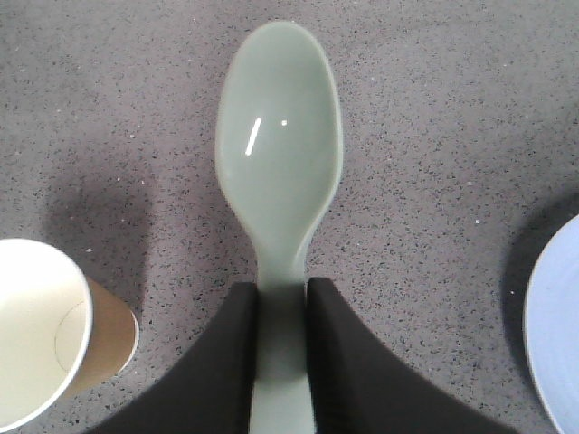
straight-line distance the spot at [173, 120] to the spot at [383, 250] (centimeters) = 21
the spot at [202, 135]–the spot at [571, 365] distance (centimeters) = 34
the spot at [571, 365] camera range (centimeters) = 32
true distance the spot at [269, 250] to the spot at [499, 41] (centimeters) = 41
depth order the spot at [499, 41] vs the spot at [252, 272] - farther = spot at [499, 41]
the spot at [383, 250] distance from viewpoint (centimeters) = 36
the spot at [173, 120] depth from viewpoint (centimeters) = 40
